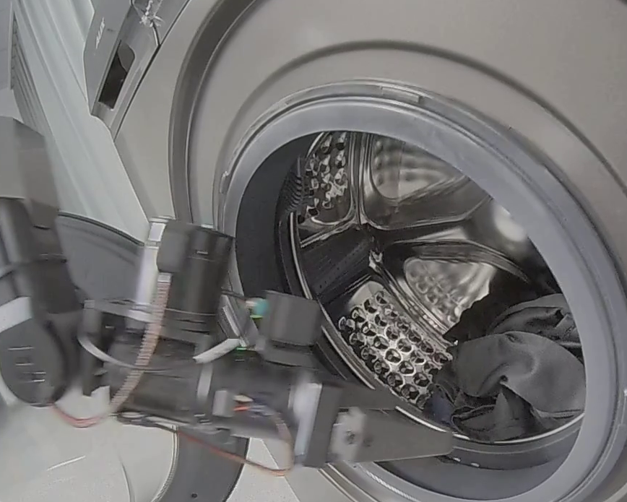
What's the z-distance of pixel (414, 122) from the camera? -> 16.2 centimeters
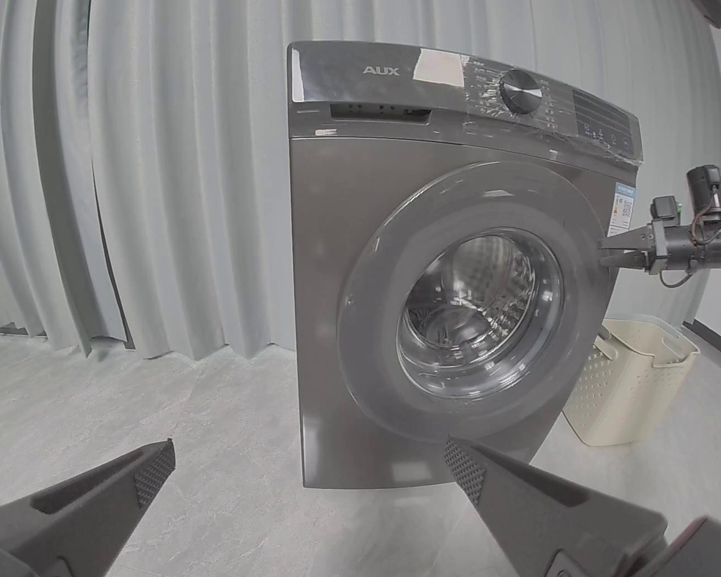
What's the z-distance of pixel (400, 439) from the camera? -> 54.0 centimeters
